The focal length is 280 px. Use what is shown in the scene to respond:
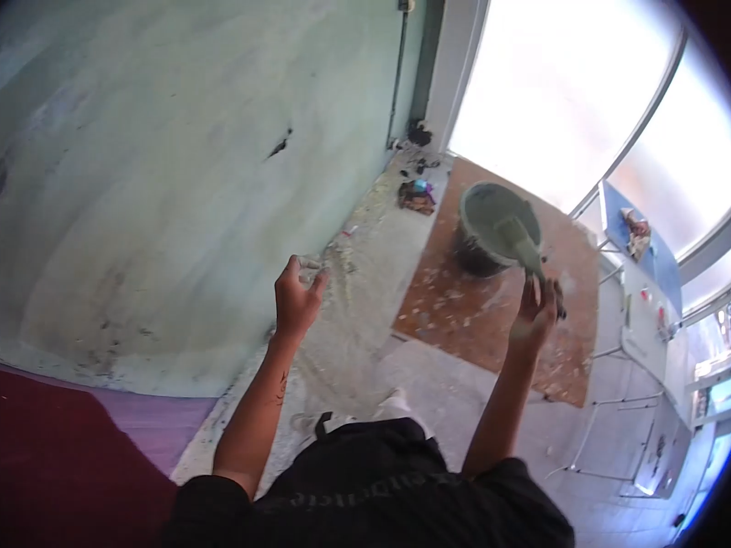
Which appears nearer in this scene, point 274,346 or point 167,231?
point 274,346

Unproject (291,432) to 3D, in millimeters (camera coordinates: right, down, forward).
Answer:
(-385, 874, 1318)

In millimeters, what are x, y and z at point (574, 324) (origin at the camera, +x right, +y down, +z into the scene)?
(787, 184, 818)

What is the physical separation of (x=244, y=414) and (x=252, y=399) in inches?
1.03

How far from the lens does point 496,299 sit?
0.836 meters

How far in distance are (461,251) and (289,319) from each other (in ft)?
2.160

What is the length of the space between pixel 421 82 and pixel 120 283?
6.598 feet

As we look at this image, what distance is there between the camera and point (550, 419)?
1.403 metres

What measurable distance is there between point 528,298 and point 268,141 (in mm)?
781

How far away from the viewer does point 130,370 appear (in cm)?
57.0

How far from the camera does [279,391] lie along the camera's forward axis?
0.375m

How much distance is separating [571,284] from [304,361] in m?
1.339

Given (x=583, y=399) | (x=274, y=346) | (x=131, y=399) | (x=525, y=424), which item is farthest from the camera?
(x=525, y=424)

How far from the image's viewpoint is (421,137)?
78.28 inches

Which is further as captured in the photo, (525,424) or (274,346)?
(525,424)

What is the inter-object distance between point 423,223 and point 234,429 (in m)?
1.776

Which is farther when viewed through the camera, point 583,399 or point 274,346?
point 583,399

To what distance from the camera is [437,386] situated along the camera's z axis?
1.500 m

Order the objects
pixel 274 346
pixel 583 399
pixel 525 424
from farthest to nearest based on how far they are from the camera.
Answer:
1. pixel 525 424
2. pixel 583 399
3. pixel 274 346

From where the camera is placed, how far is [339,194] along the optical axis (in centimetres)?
138.7

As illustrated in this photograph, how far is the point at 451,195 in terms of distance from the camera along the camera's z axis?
0.955 m

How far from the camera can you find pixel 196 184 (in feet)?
1.863

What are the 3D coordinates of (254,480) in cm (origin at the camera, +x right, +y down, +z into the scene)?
(-15.7, 31.1, 30.9)
